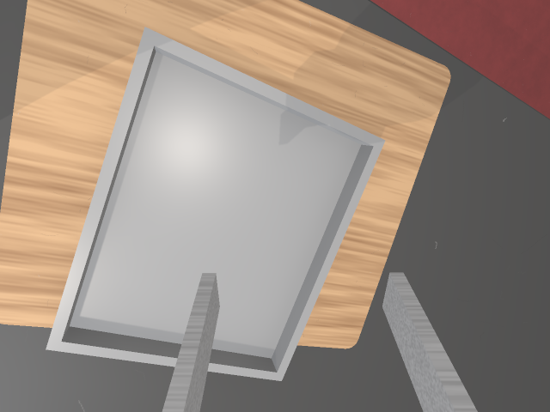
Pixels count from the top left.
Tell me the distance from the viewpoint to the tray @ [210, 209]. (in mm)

222 millimeters.

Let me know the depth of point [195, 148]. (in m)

0.209 meters.

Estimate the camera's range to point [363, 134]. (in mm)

223 millimeters.

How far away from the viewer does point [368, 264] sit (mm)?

275 millimeters.

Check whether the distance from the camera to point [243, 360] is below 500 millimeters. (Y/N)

Y.

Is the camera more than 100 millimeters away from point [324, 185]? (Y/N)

Y.

